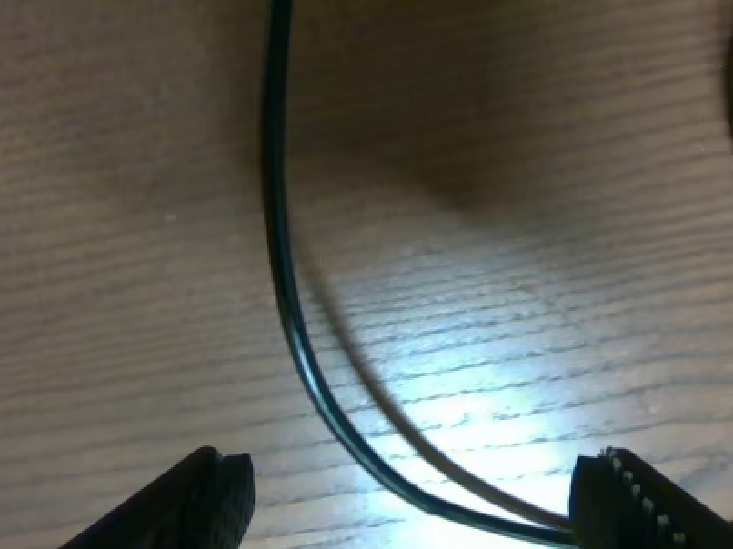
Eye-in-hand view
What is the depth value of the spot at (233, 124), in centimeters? roughly 14.5 cm
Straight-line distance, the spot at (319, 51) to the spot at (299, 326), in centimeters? roughly 6.8 cm
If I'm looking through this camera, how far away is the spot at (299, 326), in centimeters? roughly 15.4 cm
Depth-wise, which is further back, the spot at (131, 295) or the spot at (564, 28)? the spot at (131, 295)
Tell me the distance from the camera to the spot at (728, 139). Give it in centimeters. roughly 13.8 cm
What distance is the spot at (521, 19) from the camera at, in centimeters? roughly 13.6 cm
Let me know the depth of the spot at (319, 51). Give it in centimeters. roughly 14.0 cm
